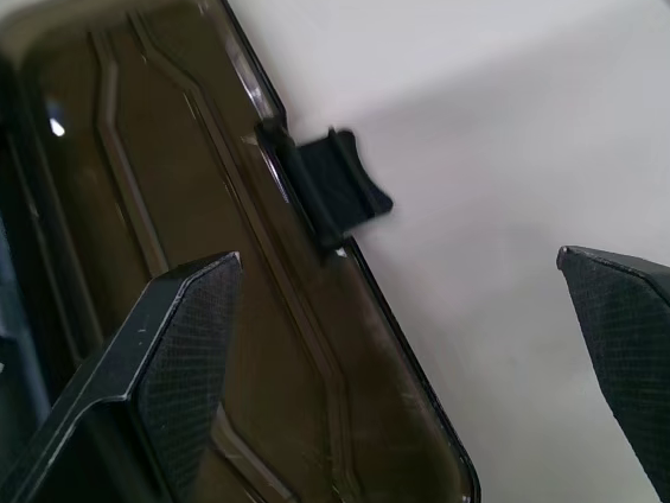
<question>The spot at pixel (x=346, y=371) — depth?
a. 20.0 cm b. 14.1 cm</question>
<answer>b</answer>
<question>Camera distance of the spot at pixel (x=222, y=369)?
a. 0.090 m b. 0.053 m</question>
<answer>a</answer>
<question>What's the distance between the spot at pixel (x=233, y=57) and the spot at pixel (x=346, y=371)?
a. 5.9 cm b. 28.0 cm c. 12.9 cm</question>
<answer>c</answer>
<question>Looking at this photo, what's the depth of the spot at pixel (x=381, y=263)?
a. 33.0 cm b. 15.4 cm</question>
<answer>b</answer>
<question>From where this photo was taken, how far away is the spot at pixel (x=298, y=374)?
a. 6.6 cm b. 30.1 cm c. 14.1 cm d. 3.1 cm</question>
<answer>c</answer>
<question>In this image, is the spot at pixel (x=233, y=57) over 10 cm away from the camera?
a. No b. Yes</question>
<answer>b</answer>
